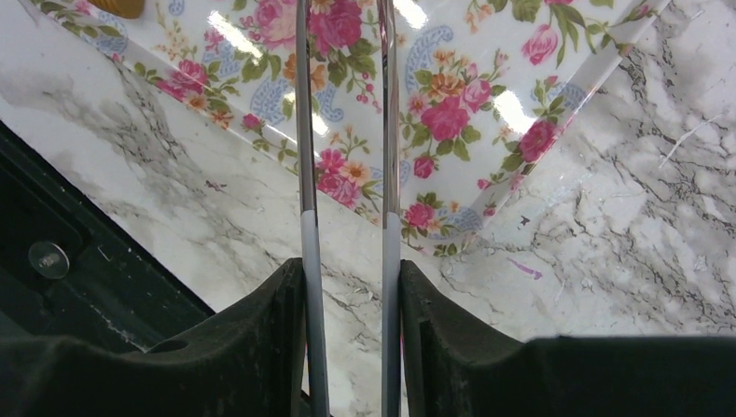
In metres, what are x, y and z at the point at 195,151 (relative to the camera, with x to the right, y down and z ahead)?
(-0.111, -0.036, 0.260)

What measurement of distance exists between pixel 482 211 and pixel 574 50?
0.099 m

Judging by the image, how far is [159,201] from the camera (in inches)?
10.75

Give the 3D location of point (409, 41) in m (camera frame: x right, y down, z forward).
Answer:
(0.023, -0.092, 0.224)

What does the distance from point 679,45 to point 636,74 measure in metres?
0.024

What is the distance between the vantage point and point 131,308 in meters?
0.303

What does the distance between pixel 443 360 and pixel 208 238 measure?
0.249 meters

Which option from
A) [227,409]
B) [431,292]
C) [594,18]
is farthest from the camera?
[594,18]

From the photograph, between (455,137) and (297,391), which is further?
(455,137)

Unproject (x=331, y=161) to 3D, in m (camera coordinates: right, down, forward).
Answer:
(-0.022, -0.029, 0.250)

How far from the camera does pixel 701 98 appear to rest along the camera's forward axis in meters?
0.222

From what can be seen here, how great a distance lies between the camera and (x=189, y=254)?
0.932ft

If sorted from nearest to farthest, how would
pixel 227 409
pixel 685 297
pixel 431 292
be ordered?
1. pixel 227 409
2. pixel 431 292
3. pixel 685 297

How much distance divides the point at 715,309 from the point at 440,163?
207mm

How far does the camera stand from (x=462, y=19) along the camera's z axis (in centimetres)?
21.8

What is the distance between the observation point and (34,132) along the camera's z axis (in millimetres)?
266

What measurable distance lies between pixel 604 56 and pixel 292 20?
0.167m

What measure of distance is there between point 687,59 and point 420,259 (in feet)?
0.611

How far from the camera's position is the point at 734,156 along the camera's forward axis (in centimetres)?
23.0

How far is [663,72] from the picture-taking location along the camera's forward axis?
8.66 inches

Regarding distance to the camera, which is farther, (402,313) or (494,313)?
(494,313)

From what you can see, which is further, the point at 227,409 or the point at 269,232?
the point at 269,232

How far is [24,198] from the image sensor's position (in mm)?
276
